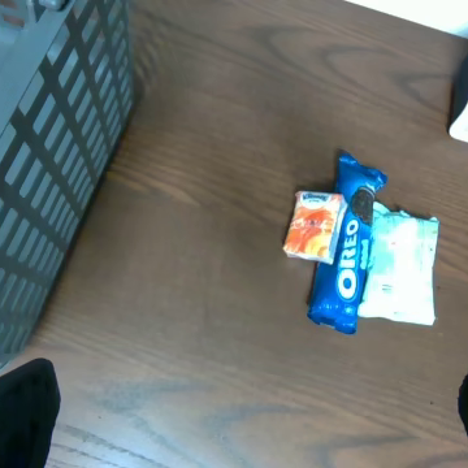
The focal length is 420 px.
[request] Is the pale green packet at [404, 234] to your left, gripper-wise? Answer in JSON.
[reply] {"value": false}
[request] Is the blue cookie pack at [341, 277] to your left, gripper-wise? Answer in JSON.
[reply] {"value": false}
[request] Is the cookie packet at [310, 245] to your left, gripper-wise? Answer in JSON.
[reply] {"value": false}
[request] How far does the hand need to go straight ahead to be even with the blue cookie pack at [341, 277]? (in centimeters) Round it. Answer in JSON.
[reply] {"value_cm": 30}
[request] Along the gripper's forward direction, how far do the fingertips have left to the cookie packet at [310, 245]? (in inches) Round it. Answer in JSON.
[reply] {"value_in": 13}
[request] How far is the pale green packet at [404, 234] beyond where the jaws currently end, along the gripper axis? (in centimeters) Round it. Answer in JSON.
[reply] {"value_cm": 34}
